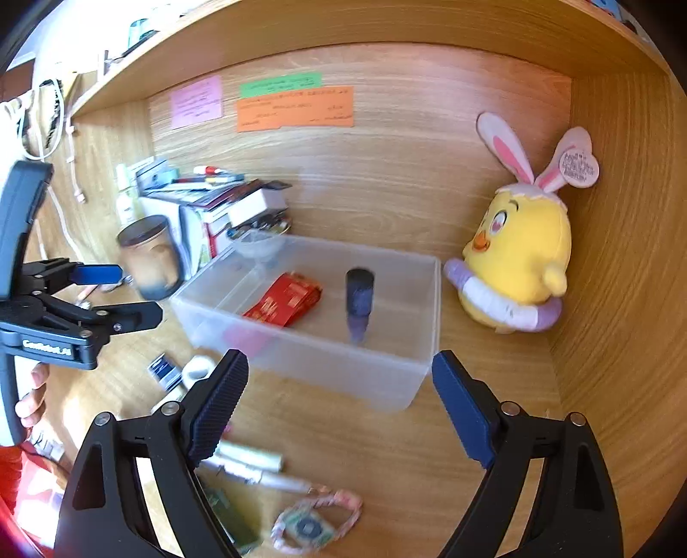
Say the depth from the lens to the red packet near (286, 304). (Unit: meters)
0.319
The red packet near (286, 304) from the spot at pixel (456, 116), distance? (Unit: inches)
13.4
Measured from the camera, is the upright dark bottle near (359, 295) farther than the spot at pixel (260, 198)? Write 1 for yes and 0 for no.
0
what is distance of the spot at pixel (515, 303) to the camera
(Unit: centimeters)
22.3
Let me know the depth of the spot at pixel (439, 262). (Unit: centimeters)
29.2
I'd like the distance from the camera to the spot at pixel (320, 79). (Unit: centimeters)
30.3
